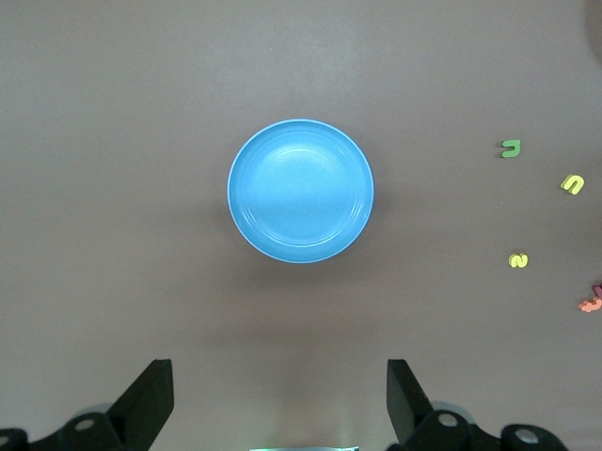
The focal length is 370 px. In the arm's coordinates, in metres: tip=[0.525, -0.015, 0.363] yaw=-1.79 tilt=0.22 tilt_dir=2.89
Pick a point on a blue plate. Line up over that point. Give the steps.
Blue plate: pixel (299, 180)
Where the gripper would land: (297, 196)
Offset right in the picture ≈ 0.002 m
Offset up in the picture ≈ 0.021 m
Picture right, in the arm's axes = (cos(yaw), sin(yaw)) = (cos(-1.79), sin(-1.79)) = (-0.217, -0.976)
Picture up, in the arm's axes = (-sin(yaw), cos(yaw)) = (0.976, -0.217)
Move = offset right * picture right + offset up * picture up = 0.002 * (-0.217, -0.976) + 0.021 * (0.976, -0.217) = (0.020, -0.007) m
Goal = tip + move = (0.525, -0.015) + (0.020, -0.007) = (0.545, -0.022) m
Distance to move = sqrt(0.020^2 + (-0.007)^2) = 0.021 m
Lined up already (within 0.02 m)? 0.021 >= 0.02, so no
